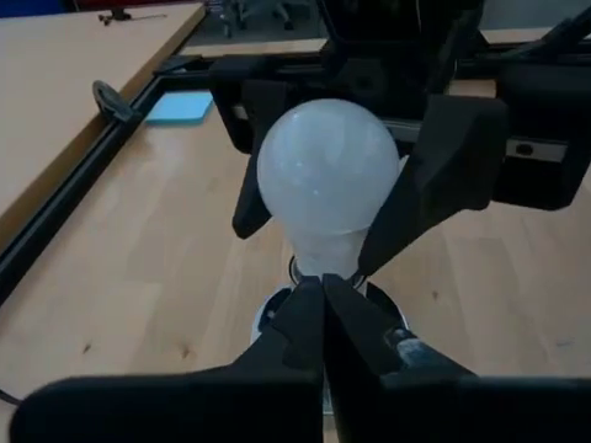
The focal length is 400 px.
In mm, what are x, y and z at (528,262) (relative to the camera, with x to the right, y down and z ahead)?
(171, 30, 295)

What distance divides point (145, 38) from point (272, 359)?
0.84 meters

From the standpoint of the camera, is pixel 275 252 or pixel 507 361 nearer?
pixel 507 361

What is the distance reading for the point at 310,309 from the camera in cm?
8.2

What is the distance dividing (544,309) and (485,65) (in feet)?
1.18

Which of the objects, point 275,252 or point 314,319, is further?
point 275,252

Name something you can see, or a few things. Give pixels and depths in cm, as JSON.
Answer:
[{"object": "white frosted lightbulb", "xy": [328, 166], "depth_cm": 14.5}]

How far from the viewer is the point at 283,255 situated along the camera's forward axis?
318 mm

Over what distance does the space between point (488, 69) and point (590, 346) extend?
383 millimetres

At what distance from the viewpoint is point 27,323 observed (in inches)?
11.19

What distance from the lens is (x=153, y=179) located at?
1.341ft

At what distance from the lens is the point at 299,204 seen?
0.15m

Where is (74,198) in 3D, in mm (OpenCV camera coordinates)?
(-218, -22, 385)

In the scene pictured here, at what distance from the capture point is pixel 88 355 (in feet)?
0.85

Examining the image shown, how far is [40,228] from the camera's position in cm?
33.9

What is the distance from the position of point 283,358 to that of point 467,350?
222mm

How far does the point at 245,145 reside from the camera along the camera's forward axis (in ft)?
0.82

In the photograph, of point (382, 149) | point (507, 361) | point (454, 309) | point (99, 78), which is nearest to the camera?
point (382, 149)
